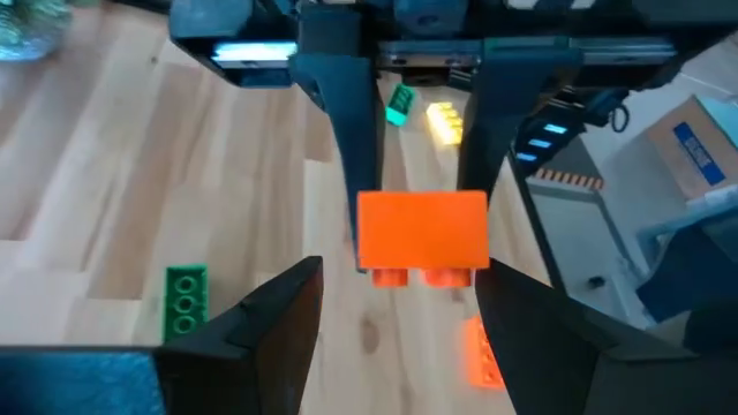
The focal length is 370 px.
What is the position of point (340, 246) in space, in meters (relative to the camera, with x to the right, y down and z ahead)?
(-0.033, 0.037, 0.398)

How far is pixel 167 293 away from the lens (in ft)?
0.972

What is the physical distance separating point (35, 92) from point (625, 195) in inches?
108.53

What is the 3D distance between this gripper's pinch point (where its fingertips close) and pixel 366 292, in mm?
278

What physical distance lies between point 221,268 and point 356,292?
0.131 meters

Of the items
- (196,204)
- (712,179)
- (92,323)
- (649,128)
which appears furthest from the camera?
(649,128)

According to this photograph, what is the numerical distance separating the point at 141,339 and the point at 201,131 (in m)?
0.225

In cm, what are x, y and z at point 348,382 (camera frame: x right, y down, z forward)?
(-2.0, 15.1, 32.9)

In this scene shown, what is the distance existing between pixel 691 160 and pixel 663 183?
272mm

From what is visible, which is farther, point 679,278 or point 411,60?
point 679,278

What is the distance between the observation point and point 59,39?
0.390m

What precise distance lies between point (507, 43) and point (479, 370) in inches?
12.62

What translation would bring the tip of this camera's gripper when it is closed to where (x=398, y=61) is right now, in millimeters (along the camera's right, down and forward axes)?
(0, -78, 37)

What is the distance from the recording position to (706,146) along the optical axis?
2541 millimetres

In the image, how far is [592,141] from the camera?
8.356 feet

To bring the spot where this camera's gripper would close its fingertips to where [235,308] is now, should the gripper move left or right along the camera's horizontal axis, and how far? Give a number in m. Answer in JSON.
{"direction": "left", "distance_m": 0.037}

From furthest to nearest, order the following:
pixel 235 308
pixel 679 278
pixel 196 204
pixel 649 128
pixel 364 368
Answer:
1. pixel 649 128
2. pixel 679 278
3. pixel 196 204
4. pixel 364 368
5. pixel 235 308

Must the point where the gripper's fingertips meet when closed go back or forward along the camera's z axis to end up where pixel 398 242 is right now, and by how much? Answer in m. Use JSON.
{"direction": "back", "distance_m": 0.017}

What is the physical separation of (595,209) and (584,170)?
264 millimetres

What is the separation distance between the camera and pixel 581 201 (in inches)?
83.71

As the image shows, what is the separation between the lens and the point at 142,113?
15.69 inches

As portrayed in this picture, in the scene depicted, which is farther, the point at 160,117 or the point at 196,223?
the point at 160,117

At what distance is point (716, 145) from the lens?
8.127ft

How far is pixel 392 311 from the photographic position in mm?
379

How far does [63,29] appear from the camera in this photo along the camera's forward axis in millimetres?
409

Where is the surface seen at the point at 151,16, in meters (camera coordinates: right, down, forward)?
(-0.286, -0.253, 0.480)

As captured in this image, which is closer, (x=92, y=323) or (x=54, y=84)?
(x=92, y=323)
